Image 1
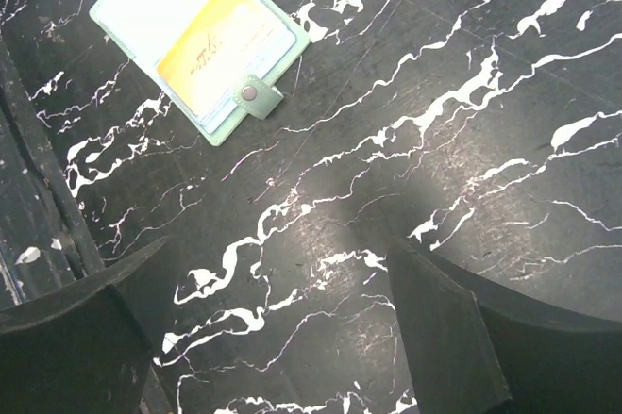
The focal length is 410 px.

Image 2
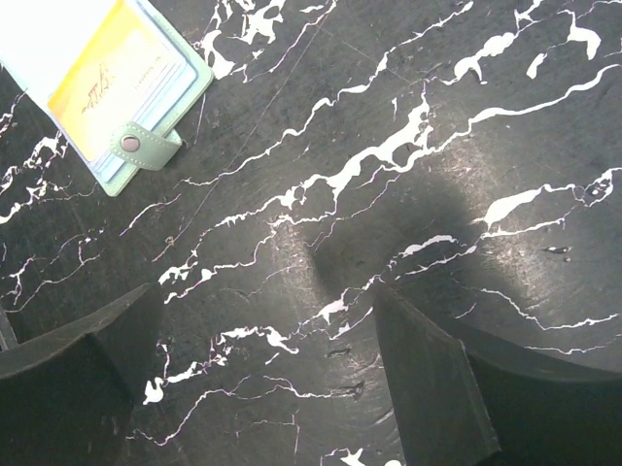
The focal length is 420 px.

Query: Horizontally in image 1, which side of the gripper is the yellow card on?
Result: left
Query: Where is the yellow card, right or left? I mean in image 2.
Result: left
